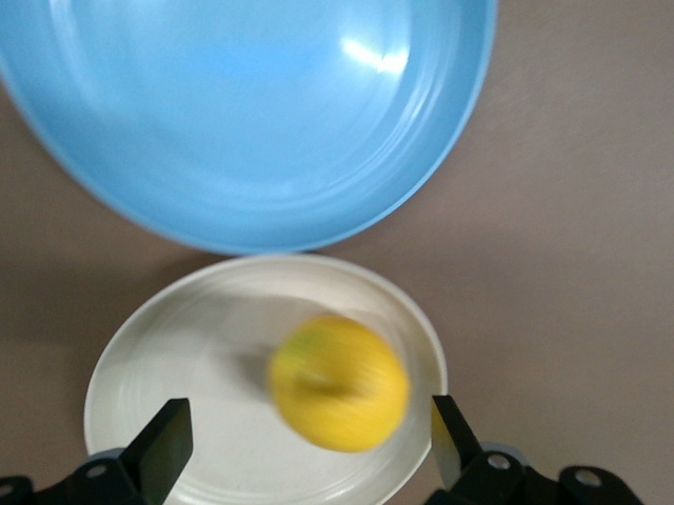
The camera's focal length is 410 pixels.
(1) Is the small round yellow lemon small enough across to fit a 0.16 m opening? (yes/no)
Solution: yes
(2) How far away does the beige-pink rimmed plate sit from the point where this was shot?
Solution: approximately 0.231 m
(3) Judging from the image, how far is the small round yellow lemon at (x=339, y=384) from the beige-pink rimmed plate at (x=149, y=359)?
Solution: approximately 0.111 m
